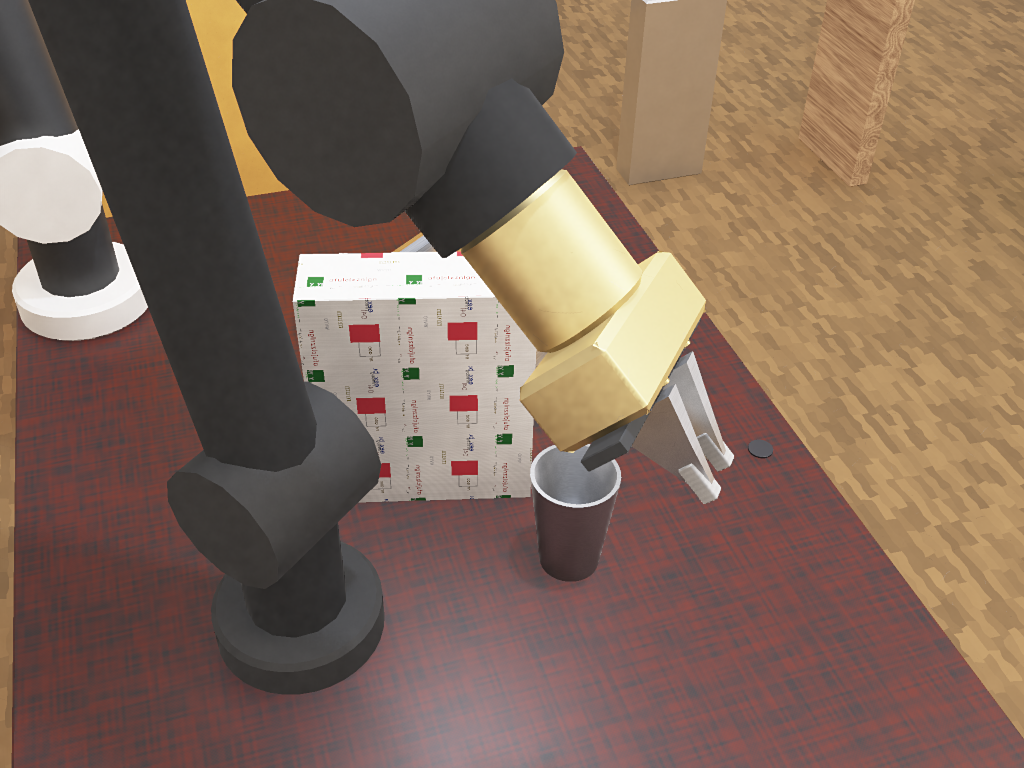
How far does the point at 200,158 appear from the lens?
56.2 cm

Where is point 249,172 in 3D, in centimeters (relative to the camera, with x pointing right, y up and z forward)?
(-35.0, 28.2, 147.7)

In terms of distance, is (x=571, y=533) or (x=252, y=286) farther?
(x=571, y=533)

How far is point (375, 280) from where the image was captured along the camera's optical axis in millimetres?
789

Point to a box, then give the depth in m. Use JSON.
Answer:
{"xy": [420, 370], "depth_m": 0.819}

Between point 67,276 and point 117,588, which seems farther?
point 67,276

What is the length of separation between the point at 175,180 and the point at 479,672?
41.1 cm

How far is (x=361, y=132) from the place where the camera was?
0.411 metres

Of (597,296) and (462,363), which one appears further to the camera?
(462,363)

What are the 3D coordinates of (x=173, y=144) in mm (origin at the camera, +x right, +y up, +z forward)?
(-168, 119, 550)

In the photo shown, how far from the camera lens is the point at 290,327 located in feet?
3.547

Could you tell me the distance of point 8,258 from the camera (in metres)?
2.453

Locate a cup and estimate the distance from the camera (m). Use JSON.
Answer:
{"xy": [571, 524], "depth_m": 0.796}

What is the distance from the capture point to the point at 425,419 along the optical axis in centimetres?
85.1

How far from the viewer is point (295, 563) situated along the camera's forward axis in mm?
690

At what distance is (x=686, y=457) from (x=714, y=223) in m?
2.213

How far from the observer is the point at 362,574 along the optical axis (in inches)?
31.84

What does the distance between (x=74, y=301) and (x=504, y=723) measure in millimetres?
591

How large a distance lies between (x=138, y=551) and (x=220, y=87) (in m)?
0.730
